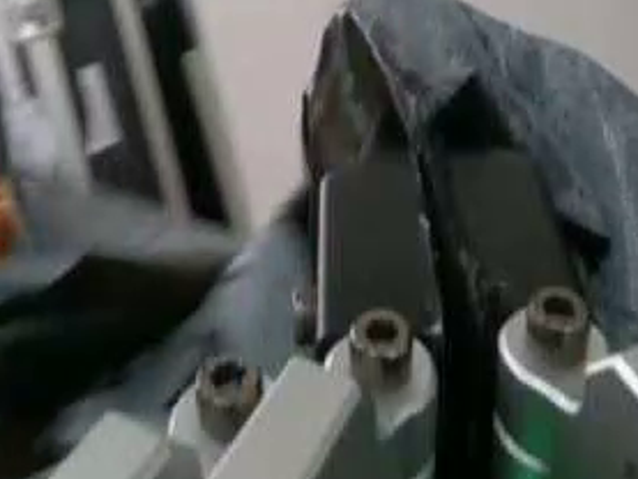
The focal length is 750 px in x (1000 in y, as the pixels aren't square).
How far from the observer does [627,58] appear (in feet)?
1.508

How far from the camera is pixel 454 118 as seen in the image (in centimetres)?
13.1

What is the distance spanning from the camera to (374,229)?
0.370 feet

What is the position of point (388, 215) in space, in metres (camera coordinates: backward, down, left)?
(-0.114, -0.003, -0.011)

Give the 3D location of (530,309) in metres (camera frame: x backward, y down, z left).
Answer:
(-0.094, 0.007, -0.027)

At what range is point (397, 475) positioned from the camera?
0.298ft

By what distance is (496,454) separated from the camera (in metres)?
0.097

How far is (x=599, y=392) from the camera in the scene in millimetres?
84

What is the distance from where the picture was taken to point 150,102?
49.63 inches

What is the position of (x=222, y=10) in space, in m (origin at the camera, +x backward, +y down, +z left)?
(-0.793, -0.186, 0.104)

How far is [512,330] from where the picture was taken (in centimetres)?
9.5

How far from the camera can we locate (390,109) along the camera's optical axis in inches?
5.24
